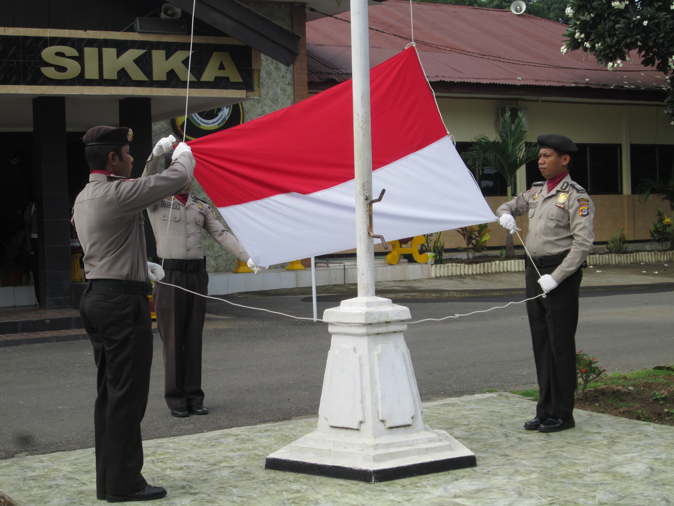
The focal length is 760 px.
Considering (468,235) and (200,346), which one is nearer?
(200,346)

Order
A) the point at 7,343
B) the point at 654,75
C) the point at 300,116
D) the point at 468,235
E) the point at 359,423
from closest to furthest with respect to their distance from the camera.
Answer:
the point at 359,423 → the point at 300,116 → the point at 7,343 → the point at 468,235 → the point at 654,75

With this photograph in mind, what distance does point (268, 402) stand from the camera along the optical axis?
22.2 ft

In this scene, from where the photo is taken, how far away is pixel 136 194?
14.0 feet

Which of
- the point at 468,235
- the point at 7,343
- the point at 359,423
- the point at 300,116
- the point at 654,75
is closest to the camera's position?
the point at 359,423

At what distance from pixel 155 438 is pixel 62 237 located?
22.4 feet

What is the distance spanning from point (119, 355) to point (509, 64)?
1924cm

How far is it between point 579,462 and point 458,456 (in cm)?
75

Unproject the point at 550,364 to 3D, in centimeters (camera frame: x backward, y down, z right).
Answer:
(-555, 81, 156)

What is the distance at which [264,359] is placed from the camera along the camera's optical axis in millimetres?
8727

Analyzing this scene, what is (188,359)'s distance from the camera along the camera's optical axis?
21.3 feet

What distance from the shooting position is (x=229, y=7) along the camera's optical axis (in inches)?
440

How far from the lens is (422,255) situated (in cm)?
1734

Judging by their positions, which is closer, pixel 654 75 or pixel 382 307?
pixel 382 307

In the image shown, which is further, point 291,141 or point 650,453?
point 291,141

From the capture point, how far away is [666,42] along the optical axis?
50.3 ft

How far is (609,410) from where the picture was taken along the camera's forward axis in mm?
6105

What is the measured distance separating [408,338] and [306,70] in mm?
8152

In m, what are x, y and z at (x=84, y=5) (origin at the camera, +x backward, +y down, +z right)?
(-11.20, -3.65, -3.72)

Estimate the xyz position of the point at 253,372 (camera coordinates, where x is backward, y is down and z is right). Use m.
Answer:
(-8.05, 1.26, -0.89)

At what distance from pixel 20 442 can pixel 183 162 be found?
2.71m

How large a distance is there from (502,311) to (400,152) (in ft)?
23.4

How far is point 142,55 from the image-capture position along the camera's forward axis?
1122 centimetres
